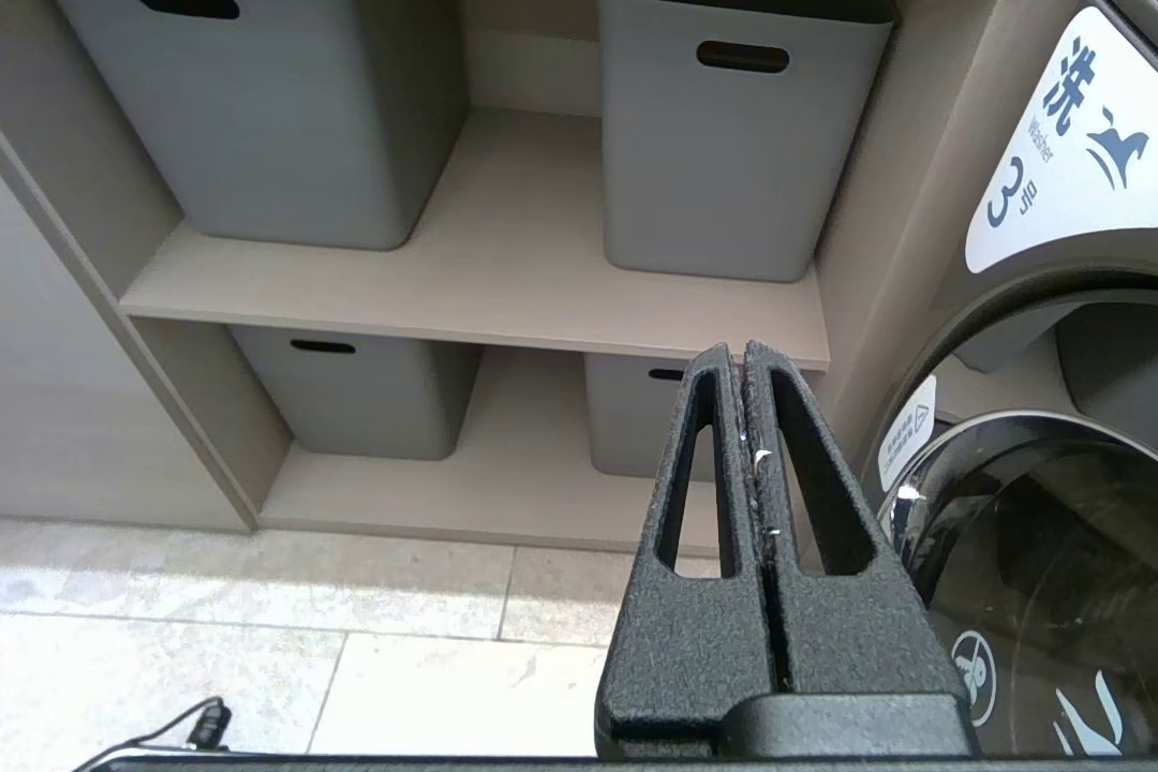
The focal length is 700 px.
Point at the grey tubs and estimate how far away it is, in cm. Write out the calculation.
Pixel: (733, 138)
Opposite edges: (602, 141), (852, 141)
Size in pixels = 852 - 602 = 250 px
Physical size ≈ 23.6 cm
Distance = focal length · physical size / size in pixels = 700 · 23.6 / 250 = 66.1 cm
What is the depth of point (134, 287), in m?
0.685
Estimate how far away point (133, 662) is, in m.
0.862
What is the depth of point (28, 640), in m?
0.867
